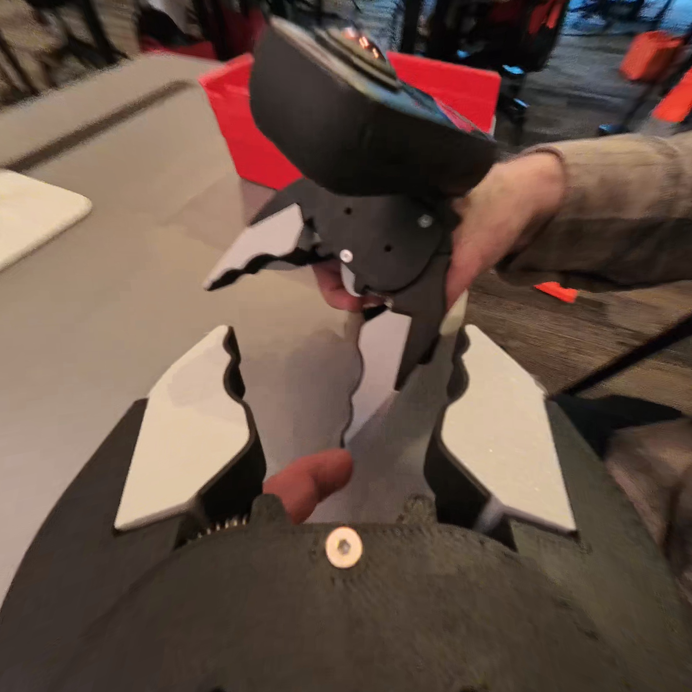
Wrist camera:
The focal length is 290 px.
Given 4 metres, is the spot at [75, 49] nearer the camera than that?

Yes

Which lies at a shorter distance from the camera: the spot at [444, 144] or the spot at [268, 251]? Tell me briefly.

Should be the spot at [444, 144].

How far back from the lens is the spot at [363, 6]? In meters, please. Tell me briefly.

Depth: 3.87 metres.

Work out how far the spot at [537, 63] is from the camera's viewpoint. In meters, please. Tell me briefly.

1.70 metres, roughly.

